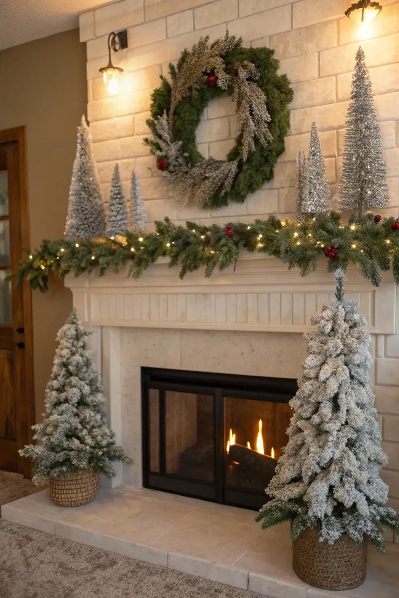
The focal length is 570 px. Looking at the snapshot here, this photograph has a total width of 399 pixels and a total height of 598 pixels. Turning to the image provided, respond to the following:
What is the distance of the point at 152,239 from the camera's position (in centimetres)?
288

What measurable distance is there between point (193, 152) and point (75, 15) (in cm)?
122

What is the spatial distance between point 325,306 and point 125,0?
2.13 m

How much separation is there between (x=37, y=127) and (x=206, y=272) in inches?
70.1

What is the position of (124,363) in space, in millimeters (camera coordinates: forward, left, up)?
(3336, 439, -380)

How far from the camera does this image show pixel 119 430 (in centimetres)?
334

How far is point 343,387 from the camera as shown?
7.14 feet

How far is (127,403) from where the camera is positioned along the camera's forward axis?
3.33 metres

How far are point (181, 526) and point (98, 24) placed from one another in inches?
110

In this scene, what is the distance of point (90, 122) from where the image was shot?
3391 millimetres

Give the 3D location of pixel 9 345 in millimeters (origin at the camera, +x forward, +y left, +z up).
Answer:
(3922, 1314, -319)

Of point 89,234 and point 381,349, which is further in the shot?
point 89,234

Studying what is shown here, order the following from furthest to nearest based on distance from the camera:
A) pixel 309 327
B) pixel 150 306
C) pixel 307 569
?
pixel 150 306 > pixel 309 327 > pixel 307 569

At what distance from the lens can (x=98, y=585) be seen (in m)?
2.39

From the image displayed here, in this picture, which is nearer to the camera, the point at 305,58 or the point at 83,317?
the point at 305,58

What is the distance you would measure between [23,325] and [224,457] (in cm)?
168

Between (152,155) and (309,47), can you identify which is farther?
(152,155)

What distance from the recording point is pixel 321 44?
261 centimetres

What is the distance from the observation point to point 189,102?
2.93m

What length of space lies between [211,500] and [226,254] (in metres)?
1.38

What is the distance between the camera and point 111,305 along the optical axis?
3.28 metres

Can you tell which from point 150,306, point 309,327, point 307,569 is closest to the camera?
point 307,569

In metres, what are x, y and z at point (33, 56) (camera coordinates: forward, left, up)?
(3.68, 1.08, 1.58)
